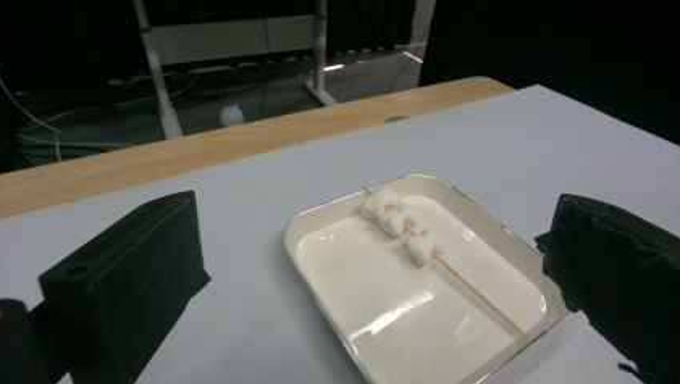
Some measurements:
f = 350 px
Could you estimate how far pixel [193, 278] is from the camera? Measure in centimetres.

8.3cm.

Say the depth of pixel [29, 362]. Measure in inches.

1.8in.

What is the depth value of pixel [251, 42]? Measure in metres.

1.547m.

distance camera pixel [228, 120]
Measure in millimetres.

1260mm.

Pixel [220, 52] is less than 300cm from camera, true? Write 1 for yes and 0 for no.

1

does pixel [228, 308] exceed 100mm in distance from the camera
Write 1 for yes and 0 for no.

1

